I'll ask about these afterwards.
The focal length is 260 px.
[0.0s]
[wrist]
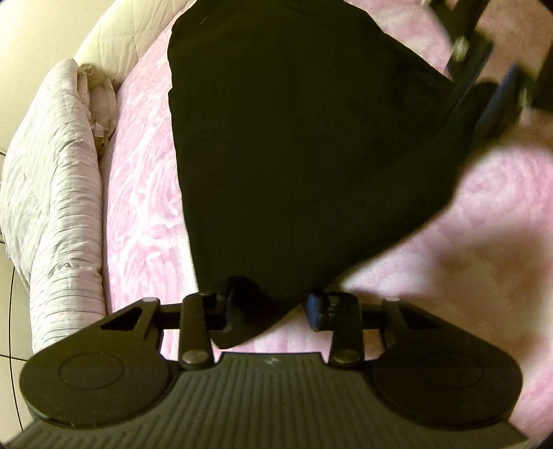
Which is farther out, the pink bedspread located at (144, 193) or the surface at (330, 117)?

pink bedspread located at (144, 193)

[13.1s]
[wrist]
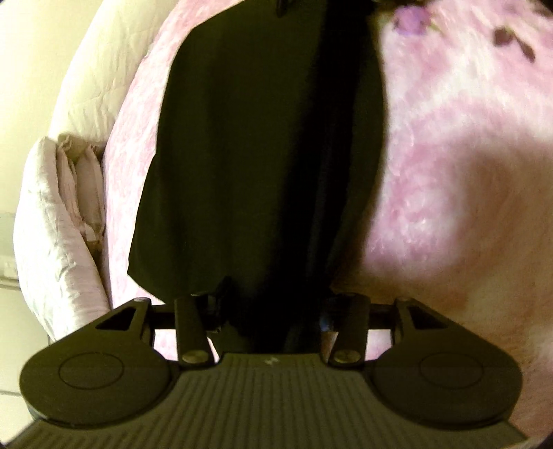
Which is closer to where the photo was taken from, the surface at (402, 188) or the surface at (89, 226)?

surface at (402, 188)

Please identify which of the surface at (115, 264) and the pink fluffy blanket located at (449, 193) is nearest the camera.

pink fluffy blanket located at (449, 193)

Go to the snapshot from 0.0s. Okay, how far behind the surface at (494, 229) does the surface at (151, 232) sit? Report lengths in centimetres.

17.4

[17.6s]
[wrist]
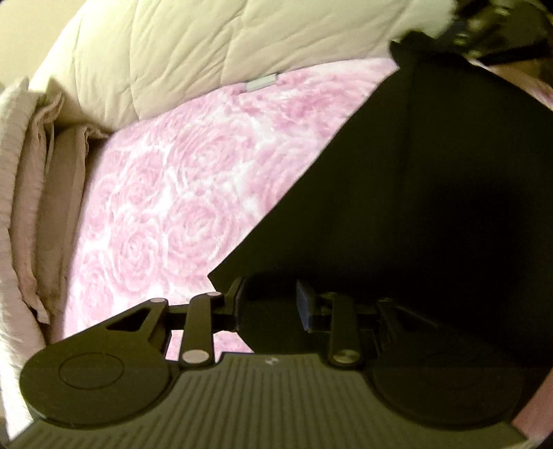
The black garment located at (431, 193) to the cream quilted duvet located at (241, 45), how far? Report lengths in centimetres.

25.1

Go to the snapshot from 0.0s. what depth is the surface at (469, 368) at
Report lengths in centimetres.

4.8

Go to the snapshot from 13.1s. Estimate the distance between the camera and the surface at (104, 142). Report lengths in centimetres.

73.7

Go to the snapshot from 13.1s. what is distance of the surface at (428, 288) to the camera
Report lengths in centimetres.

10.5

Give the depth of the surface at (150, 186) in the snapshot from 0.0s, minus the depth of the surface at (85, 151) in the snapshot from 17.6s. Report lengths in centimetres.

-9.2

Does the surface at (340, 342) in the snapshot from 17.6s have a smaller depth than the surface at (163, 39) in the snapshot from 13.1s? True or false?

true

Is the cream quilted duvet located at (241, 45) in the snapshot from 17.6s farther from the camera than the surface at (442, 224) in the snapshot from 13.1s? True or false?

true

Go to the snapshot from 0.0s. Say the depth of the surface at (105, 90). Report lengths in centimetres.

67.2

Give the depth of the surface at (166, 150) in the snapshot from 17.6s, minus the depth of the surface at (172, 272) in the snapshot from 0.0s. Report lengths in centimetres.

10.9

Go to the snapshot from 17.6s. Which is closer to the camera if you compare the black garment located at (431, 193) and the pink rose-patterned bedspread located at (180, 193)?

black garment

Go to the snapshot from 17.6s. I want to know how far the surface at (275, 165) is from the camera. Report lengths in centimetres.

25.3

